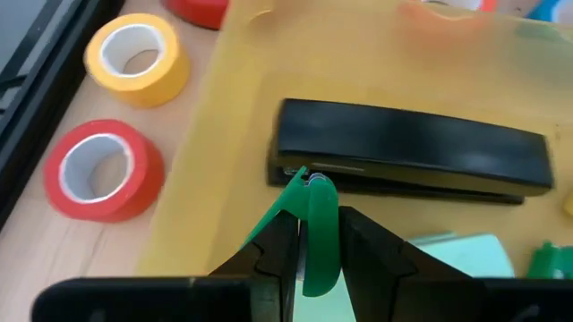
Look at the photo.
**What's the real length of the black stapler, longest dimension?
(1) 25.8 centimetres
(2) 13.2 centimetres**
2

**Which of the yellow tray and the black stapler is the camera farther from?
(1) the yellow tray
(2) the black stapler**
1

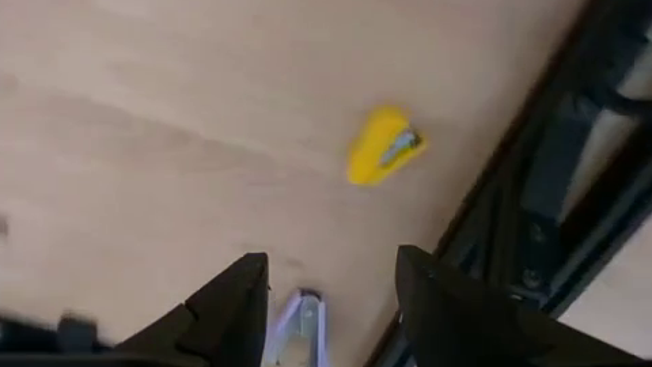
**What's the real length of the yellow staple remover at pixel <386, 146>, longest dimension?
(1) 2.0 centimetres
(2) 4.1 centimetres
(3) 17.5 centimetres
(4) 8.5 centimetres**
2

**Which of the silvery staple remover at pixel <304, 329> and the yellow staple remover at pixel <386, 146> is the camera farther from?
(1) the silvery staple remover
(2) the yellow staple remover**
1

